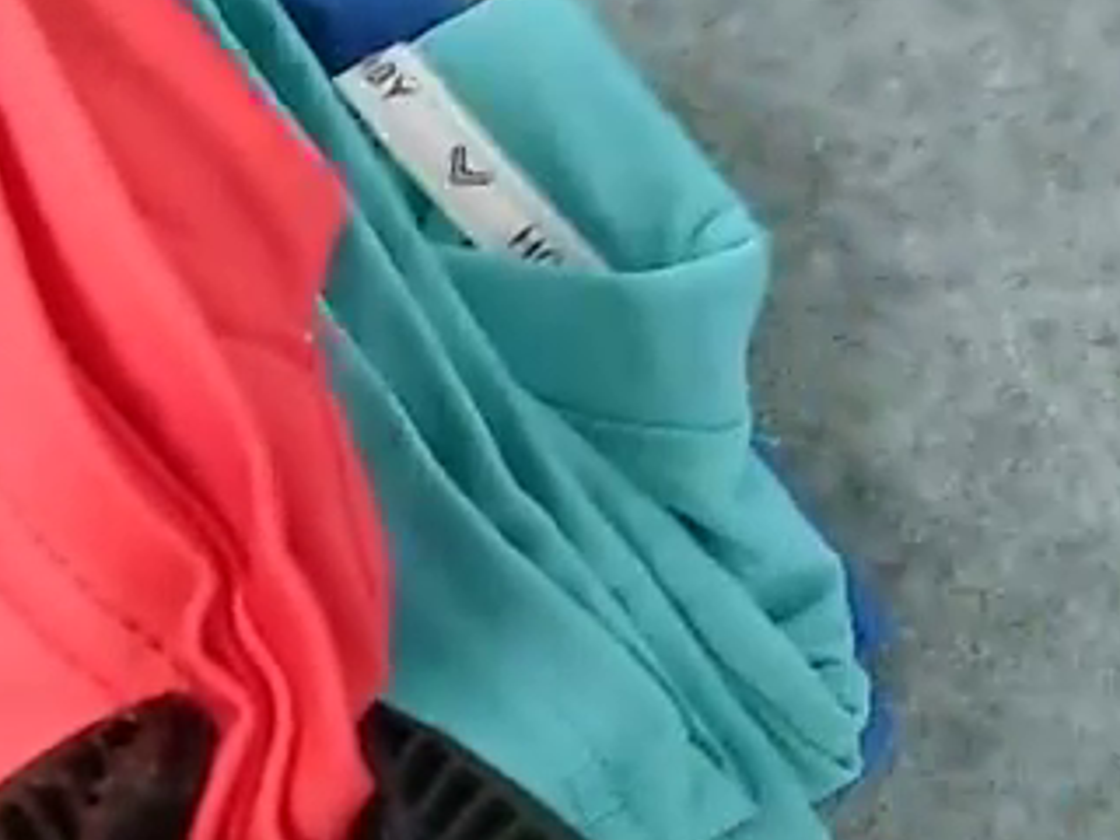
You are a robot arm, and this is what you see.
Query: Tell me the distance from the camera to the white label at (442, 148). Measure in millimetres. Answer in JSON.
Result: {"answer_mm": 197}
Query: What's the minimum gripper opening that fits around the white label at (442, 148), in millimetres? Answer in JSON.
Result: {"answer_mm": 11}
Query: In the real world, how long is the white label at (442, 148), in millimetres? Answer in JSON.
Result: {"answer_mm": 34}
